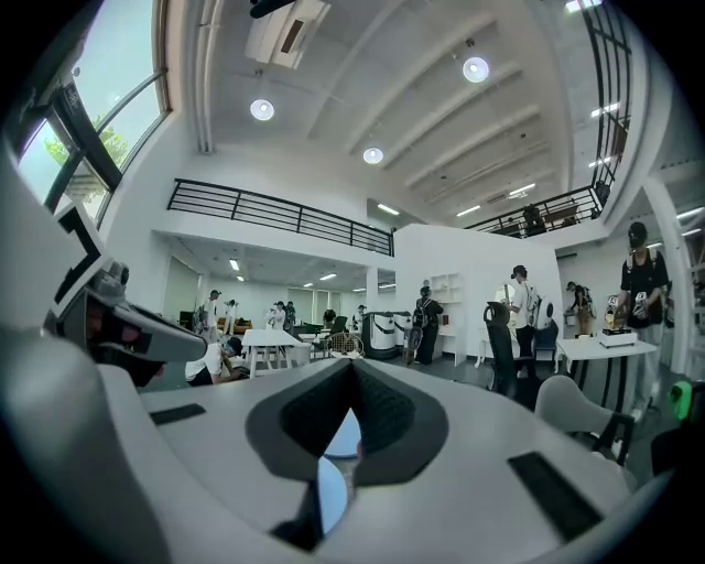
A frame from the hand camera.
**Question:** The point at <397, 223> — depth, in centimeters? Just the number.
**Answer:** 738.4

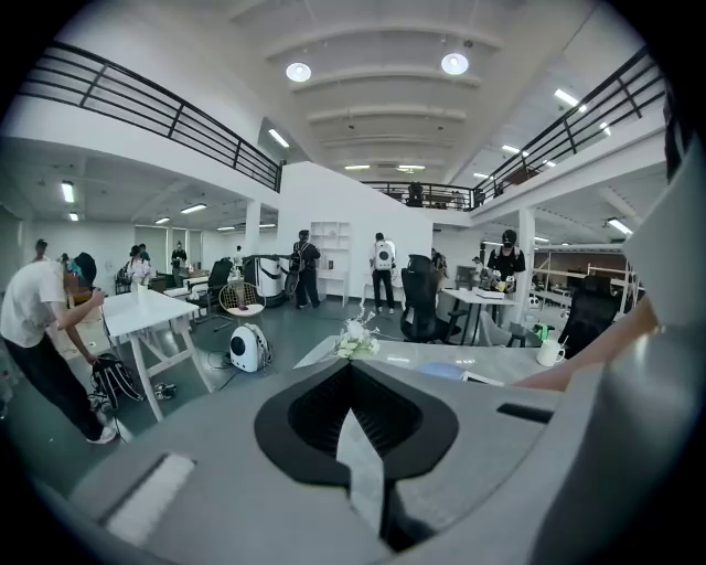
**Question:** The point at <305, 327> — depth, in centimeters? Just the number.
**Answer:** 248.0

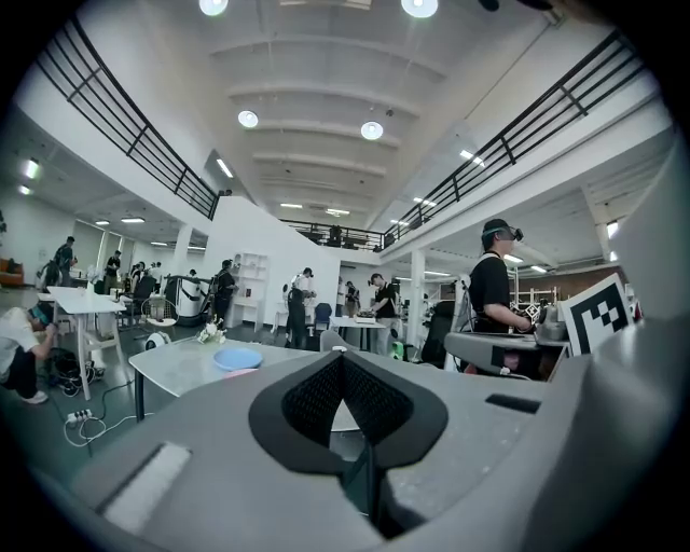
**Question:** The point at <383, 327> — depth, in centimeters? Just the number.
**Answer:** 208.1

